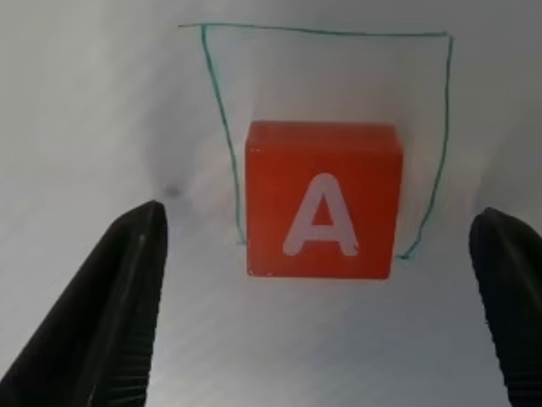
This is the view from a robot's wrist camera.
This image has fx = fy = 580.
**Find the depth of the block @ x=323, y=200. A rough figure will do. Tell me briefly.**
Roughly 113 millimeters.

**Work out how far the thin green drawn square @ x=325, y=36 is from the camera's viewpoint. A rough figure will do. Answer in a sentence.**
Its depth is about 115 millimeters.

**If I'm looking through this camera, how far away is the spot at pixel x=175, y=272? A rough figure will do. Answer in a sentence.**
That's 139 millimeters.

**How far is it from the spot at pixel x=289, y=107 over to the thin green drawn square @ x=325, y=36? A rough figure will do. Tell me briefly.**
About 15 millimeters.

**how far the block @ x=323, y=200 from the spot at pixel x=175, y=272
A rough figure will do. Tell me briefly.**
~45 millimeters

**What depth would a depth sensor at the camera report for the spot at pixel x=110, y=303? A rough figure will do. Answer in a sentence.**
It's 93 millimeters away.

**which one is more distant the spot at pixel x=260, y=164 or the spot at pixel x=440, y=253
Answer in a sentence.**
The farther one is the spot at pixel x=440, y=253.

